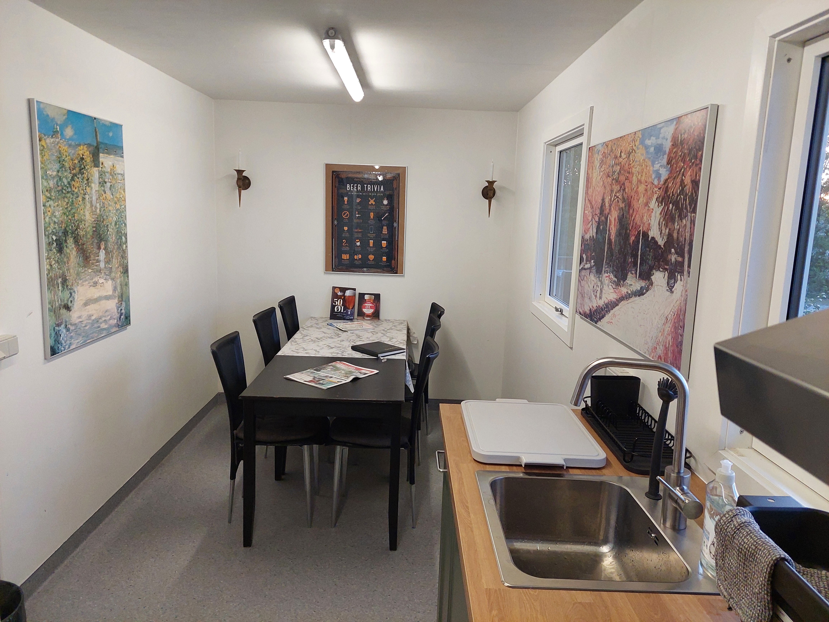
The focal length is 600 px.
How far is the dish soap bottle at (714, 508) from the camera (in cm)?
112.3
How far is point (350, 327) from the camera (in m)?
4.191
